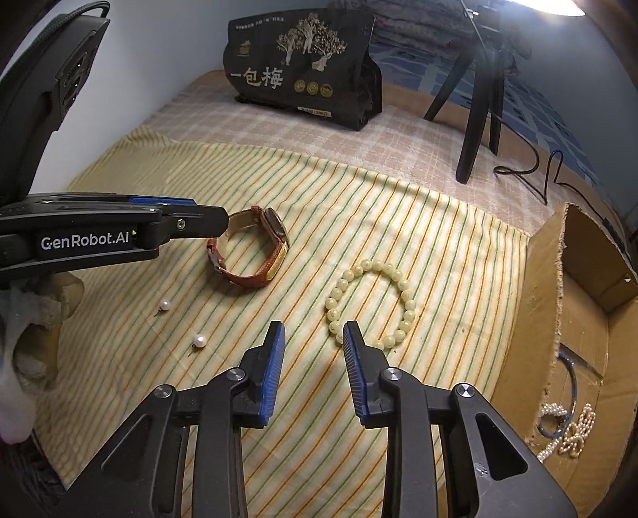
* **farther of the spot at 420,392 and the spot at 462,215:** the spot at 462,215
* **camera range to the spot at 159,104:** 35.4 cm
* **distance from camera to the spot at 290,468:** 10.5 cm
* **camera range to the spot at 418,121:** 26.3 cm
